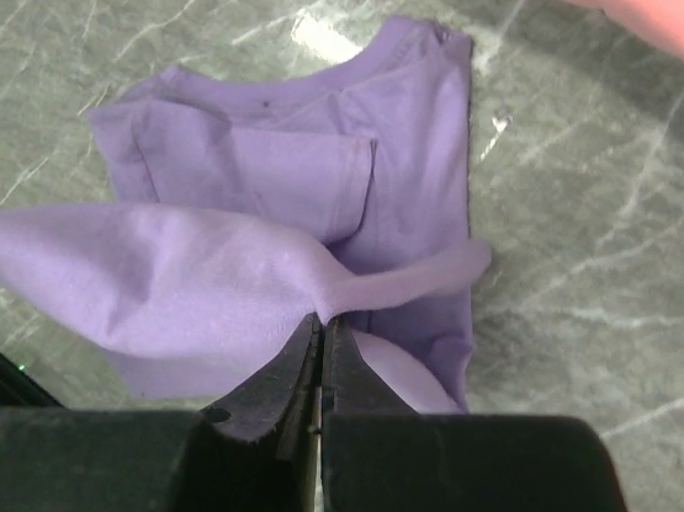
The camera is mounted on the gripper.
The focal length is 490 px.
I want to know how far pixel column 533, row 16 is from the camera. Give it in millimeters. Estimated at 292 millimeters.
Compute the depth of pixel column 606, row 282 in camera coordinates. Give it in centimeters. Approximately 30 centimeters.
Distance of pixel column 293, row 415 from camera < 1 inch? no
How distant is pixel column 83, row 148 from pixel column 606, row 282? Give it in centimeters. Just about 41 centimeters.
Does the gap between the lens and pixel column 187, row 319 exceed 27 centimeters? no
